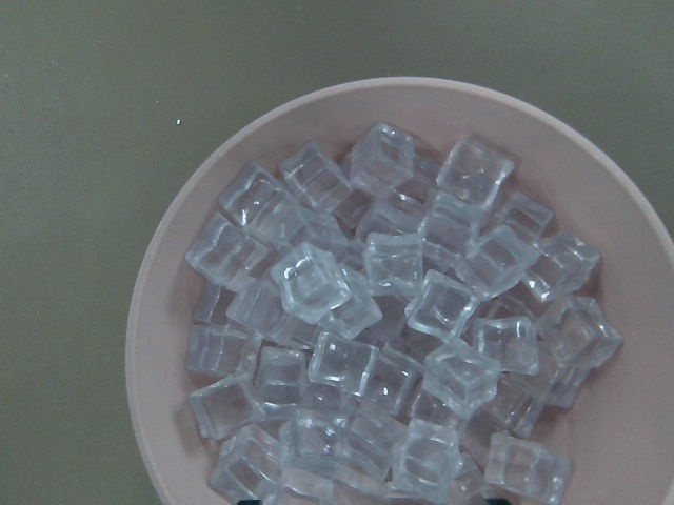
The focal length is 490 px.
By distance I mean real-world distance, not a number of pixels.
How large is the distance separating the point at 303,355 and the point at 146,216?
14.0 centimetres

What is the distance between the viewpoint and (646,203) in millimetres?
170

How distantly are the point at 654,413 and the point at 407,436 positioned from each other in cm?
9.6

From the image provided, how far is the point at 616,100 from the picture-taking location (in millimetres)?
273

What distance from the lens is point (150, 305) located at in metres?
0.191

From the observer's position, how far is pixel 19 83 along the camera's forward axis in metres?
0.310

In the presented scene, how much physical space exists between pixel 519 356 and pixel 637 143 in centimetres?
14.5

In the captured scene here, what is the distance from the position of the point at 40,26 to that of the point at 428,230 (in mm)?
287

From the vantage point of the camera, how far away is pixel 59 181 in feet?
0.974

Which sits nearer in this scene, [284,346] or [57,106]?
[284,346]

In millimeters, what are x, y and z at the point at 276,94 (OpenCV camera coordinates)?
(-36, -96, 293)

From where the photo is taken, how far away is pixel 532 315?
21.8cm

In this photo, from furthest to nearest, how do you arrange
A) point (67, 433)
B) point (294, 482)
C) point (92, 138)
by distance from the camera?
point (92, 138) > point (67, 433) > point (294, 482)

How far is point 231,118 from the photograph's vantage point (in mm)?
293

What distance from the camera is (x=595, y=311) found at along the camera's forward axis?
0.209 m

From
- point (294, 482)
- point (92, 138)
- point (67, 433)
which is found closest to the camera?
point (294, 482)

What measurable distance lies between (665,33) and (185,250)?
28.8 centimetres

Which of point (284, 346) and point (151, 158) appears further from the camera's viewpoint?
point (151, 158)

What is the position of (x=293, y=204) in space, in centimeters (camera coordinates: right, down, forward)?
(-1.9, -2.2, 21.0)

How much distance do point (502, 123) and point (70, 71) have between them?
0.268m

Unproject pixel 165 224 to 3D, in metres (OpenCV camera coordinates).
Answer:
(-0.066, -0.012, 0.188)

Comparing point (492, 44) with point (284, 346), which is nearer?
point (284, 346)

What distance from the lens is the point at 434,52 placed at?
0.287m
